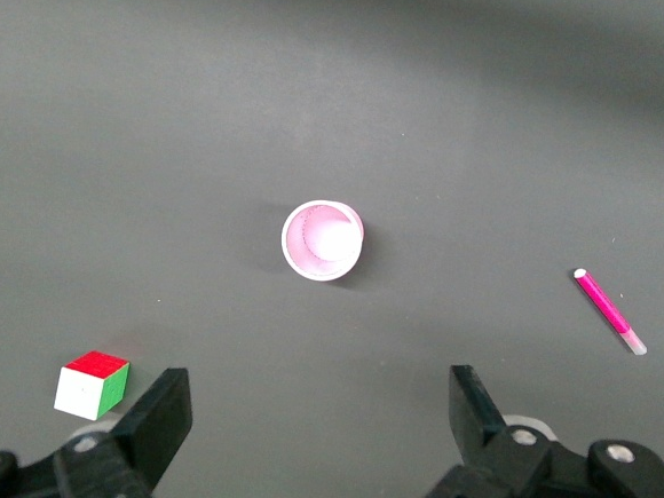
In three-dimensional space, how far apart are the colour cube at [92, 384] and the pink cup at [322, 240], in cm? about 34.8 cm
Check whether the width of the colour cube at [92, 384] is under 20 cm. yes
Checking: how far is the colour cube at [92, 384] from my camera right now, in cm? about 56.5 cm
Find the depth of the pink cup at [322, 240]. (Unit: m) about 0.573 m
